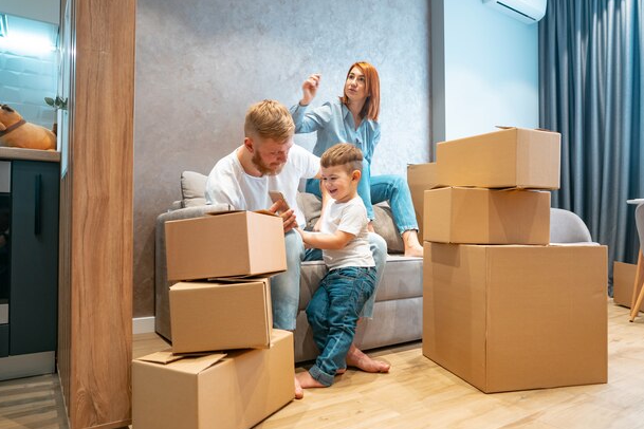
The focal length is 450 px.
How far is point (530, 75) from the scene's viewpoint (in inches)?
151

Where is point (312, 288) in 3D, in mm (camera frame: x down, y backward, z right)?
(269, -1628, -34)

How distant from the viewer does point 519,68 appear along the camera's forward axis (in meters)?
3.78

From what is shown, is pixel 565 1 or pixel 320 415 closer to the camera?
pixel 320 415

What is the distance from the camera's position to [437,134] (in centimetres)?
330

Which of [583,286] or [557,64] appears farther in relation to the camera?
[557,64]

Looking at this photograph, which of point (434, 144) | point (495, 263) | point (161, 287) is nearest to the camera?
point (495, 263)

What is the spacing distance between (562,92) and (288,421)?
357 centimetres

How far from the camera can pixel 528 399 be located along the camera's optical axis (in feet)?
4.37

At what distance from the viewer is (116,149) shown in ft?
3.58

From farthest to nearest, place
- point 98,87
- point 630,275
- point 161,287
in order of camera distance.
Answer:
point 630,275
point 161,287
point 98,87

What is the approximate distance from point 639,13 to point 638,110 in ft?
2.26

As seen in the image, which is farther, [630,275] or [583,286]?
[630,275]

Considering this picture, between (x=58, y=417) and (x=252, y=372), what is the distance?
1.81 ft

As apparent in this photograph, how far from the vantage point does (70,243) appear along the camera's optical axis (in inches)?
42.2

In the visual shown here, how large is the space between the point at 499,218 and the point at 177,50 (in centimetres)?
174

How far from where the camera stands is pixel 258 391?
1.15 meters

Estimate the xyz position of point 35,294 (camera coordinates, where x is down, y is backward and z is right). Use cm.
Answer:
(26, -149, -95)

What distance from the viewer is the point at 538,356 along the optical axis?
1.41 m

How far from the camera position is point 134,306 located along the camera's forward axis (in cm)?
216

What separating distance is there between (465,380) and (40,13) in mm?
2288

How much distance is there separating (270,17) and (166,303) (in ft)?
5.46

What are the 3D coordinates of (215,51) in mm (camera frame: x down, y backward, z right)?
(-857, -2371, -560)
